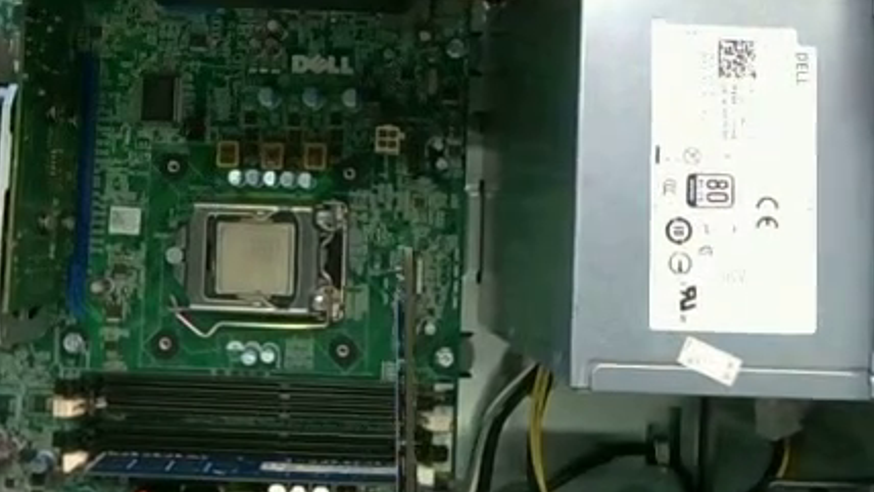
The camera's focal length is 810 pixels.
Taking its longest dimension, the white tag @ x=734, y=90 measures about 3.0 inches.
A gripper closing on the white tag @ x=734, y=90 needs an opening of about 1.6 inches.
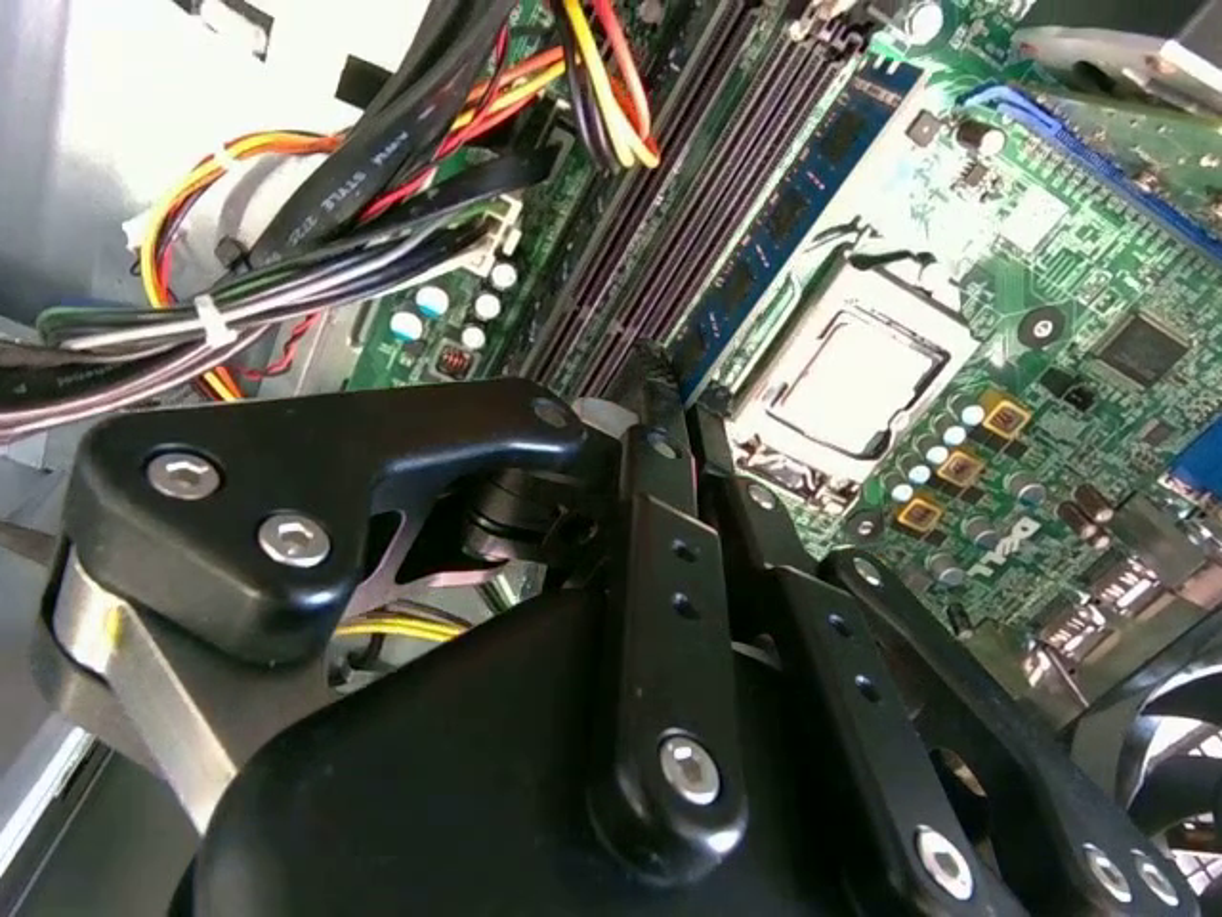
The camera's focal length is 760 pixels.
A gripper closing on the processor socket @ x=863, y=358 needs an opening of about 2.2 inches.
